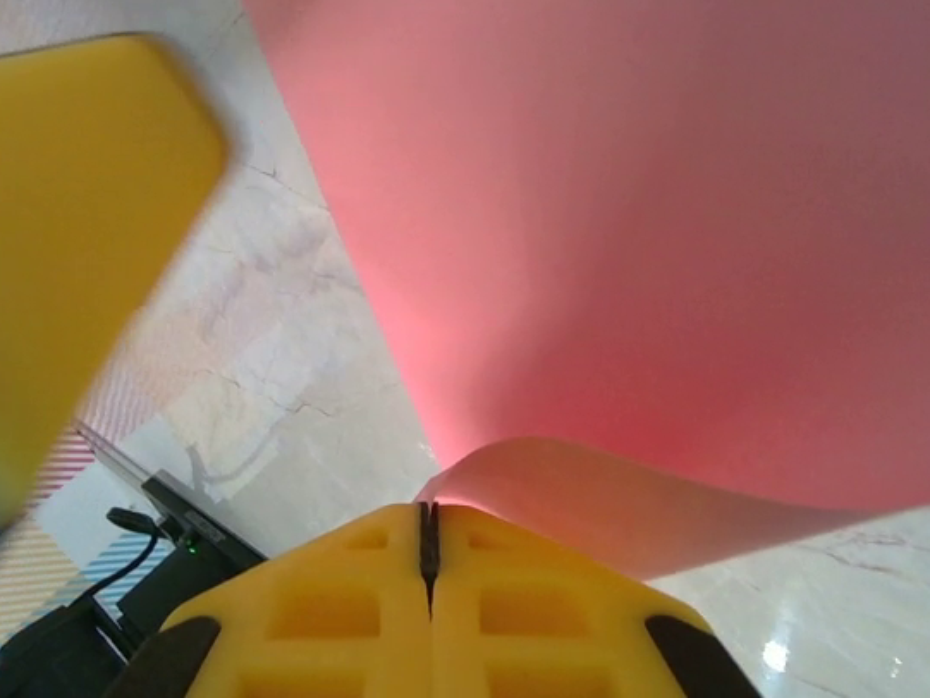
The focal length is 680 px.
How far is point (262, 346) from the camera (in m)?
0.184
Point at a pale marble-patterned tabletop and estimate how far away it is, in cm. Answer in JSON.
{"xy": [291, 337], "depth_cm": 16.6}
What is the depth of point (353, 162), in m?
0.109
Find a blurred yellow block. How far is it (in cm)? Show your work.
Location: (33, 251)
Endpoints: (55, 47), (55, 447)
Span in pixels = 447 - 47 = 400 px
Physical span ~ 3.3 cm
Depth = focal length * physical span / span in pixels = 680 * 3.3 / 400 = 5.6 cm
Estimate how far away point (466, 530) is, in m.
0.082
